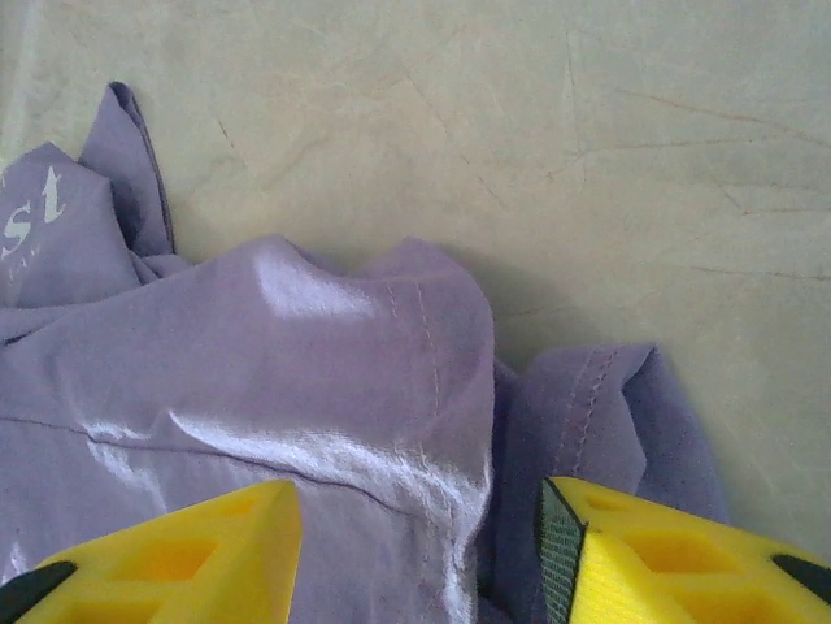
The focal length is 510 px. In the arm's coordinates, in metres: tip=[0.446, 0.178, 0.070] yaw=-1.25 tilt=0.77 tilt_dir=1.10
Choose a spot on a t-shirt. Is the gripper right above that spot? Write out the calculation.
T-shirt: pixel (339, 391)
Spot straight below the gripper: (478, 478)
Offset right in the picture ≈ -0.046 m
Offset up in the picture ≈ 0.016 m
Picture right, in the arm's axes = (cos(yaw), sin(yaw)) = (cos(-1.25), sin(-1.25)) = (0.315, -0.949)
Picture up, in the arm's axes = (-sin(yaw), cos(yaw)) = (0.949, 0.315)
Move = offset right · picture right + offset up · picture up = -0.046 · (0.315, -0.949) + 0.016 · (0.949, 0.315) = (0.001, 0.049) m
New position = tip + move = (0.446, 0.178) + (0.001, 0.049) = (0.447, 0.227) m
Length of the move = √(0.001² + 0.049²) = 0.049 m
Lined up (within 0.02 m)? 0.049 ≥ 0.02, so no
